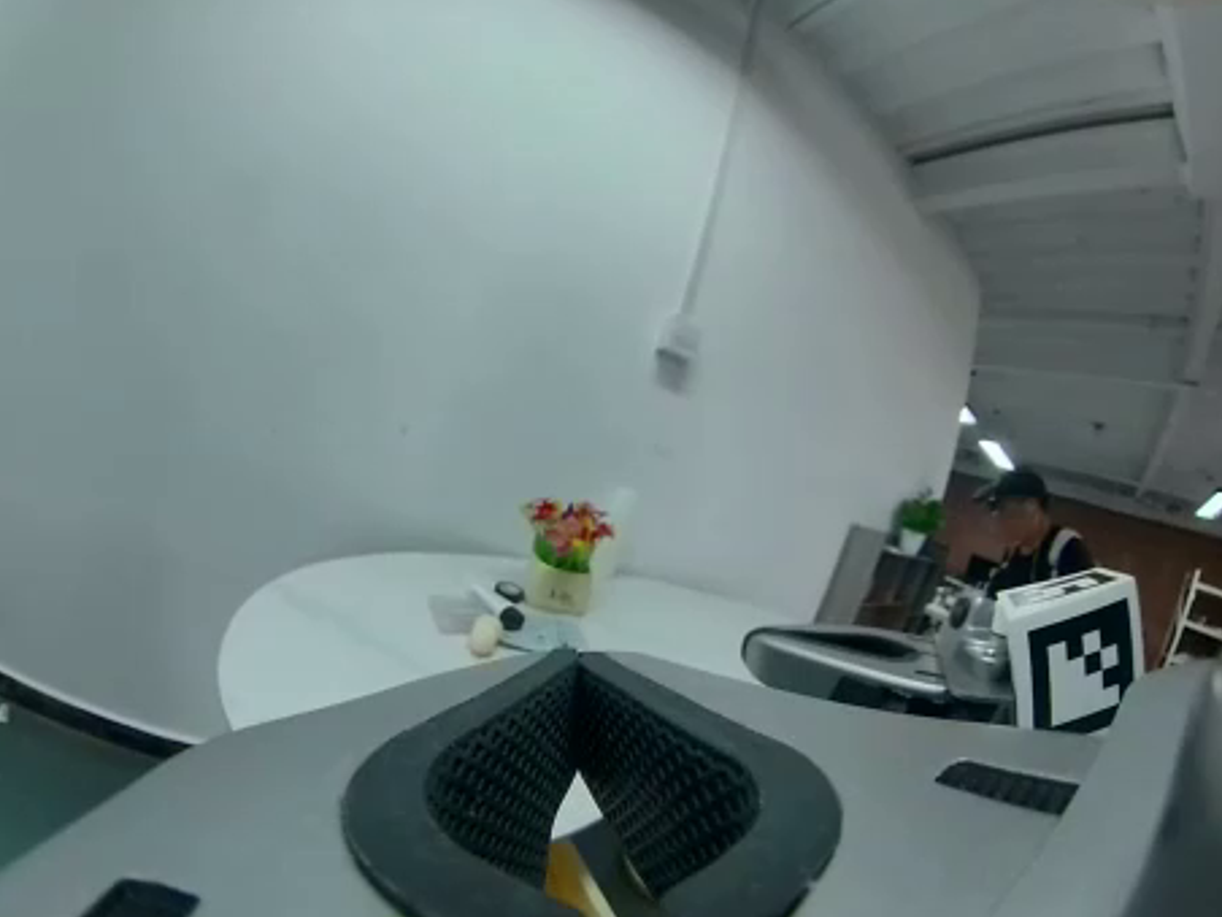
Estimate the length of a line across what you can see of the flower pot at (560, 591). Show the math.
Actual size ≈ 11.3 cm
Edge pixels: (527, 582), (590, 598)
Size in the image = √((590 − 527)² + (598 − 582)²) = 65 px
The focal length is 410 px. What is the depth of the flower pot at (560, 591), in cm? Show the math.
Distance from the camera = focal length × actual size / size in the image = 410 × 11.3 / 65 = 71.3 cm
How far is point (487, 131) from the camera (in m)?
0.685
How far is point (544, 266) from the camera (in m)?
0.776
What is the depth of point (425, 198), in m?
0.674
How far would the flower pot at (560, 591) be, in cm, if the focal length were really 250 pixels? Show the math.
Distance from the camera = focal length × actual size / size in the image = 250 × 11.3 / 65 = 43.5 cm
